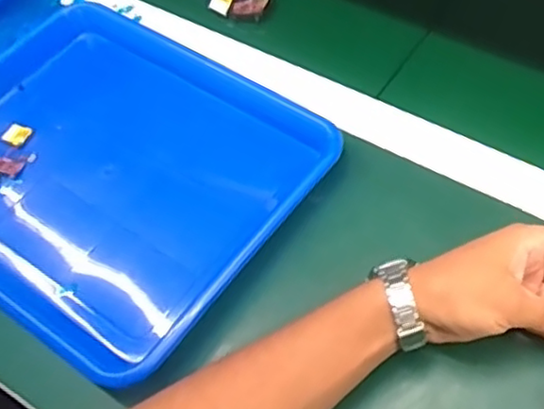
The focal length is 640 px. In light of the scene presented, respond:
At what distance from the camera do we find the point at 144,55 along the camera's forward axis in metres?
0.623

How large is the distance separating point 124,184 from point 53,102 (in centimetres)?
13.0

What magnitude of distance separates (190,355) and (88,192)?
0.165 meters

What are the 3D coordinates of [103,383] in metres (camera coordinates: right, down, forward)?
(-0.102, 0.114, 0.440)

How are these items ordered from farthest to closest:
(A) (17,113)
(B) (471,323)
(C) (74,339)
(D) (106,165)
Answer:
(A) (17,113)
(D) (106,165)
(C) (74,339)
(B) (471,323)

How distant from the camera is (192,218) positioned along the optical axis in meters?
0.523

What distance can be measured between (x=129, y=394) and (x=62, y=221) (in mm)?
165

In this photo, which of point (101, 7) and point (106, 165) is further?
point (101, 7)

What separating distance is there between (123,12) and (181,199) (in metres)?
0.233

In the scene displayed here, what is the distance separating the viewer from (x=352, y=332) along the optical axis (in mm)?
380

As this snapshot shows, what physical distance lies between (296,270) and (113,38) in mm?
300

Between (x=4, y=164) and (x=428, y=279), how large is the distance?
14.97 inches

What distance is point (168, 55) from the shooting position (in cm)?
61.0

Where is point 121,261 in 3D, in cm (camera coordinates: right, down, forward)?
(-10.7, 4.3, 51.9)

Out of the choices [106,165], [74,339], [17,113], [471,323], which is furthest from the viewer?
[17,113]

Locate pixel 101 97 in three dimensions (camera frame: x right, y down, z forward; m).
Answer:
(-0.140, -0.091, 0.602)

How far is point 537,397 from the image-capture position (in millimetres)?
383

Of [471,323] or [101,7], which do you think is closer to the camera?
[471,323]

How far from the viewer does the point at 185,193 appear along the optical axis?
1.763 feet

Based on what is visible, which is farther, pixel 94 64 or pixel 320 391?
pixel 94 64

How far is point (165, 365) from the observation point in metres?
0.451

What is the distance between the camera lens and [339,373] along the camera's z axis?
0.381 m

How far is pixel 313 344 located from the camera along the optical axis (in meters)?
0.381
